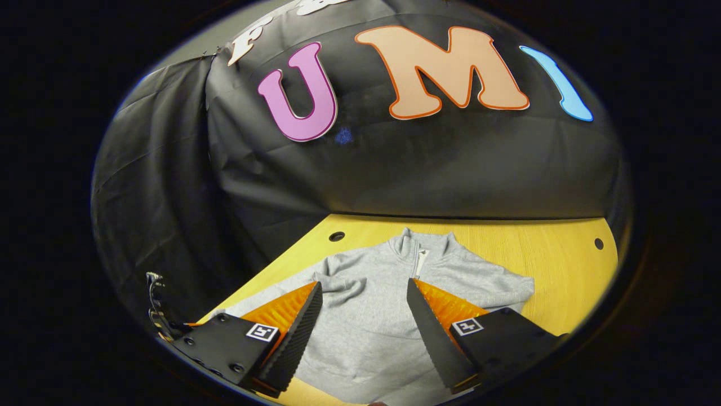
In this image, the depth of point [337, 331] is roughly 25.2 centimetres.
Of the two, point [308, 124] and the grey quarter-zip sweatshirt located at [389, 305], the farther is point [308, 124].
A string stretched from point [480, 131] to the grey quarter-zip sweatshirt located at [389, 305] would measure 43.6 centimetres.
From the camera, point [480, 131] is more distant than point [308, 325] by 20.5 centimetres.
